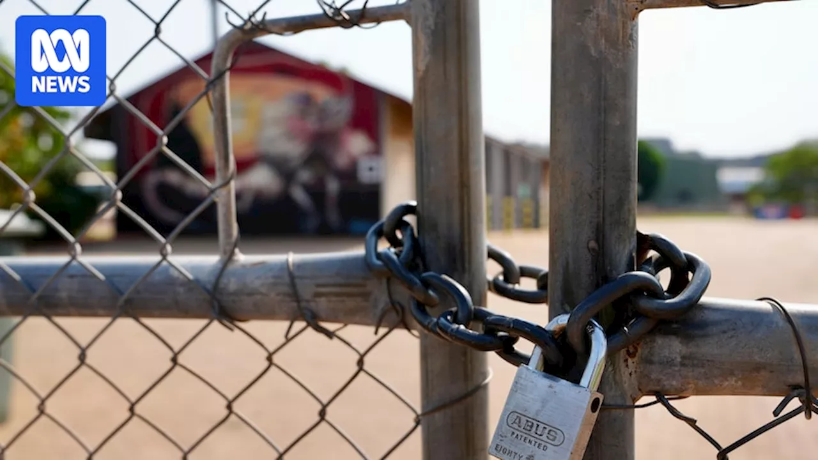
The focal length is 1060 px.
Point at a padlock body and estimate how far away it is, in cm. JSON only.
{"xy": [545, 418], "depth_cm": 51.9}
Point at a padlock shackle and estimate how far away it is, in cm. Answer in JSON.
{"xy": [593, 356], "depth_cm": 52.3}
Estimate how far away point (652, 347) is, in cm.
56.1
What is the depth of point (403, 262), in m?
0.63
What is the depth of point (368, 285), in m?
0.66
